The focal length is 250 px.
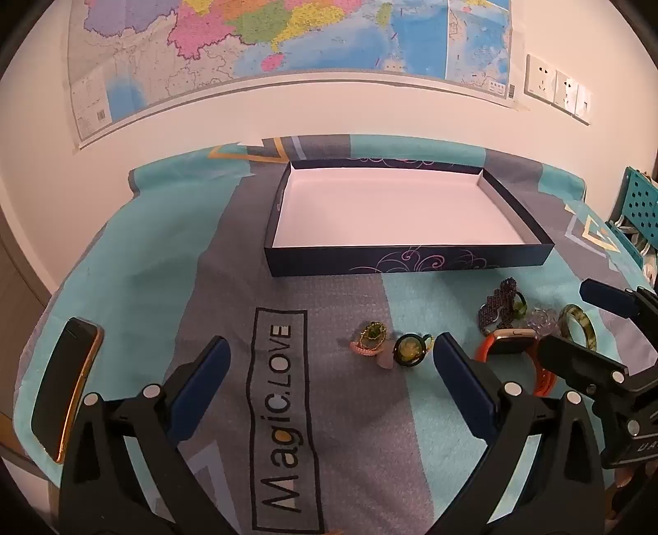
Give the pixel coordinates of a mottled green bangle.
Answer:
(578, 325)

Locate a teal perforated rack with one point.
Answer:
[638,206]

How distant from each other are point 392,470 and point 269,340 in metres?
0.118

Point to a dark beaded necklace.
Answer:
(500, 305)

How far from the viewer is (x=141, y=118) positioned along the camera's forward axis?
315 mm

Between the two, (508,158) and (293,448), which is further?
(508,158)

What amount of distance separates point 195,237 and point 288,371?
0.189 m

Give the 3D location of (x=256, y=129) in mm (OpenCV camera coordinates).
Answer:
(-124, -227, 364)

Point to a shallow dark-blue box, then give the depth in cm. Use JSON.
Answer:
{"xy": [407, 259], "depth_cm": 20.2}

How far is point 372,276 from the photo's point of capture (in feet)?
0.696

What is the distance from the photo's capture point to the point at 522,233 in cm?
24.8

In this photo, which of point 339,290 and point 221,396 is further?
point 339,290

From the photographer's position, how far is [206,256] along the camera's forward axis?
23.0cm

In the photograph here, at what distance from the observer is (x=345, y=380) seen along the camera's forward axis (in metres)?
0.149

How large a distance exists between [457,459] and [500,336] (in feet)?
0.284

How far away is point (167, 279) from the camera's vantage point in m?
0.208

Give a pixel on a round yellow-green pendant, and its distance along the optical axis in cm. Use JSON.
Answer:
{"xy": [409, 349], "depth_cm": 15.5}

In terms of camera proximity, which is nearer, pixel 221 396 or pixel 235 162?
pixel 221 396

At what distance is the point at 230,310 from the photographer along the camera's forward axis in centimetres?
18.6

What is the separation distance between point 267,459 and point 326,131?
1.389ft

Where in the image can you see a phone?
(66, 387)

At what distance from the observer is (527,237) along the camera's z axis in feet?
0.779

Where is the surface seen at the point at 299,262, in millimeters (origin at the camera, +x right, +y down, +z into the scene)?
(-25, -2, 202)
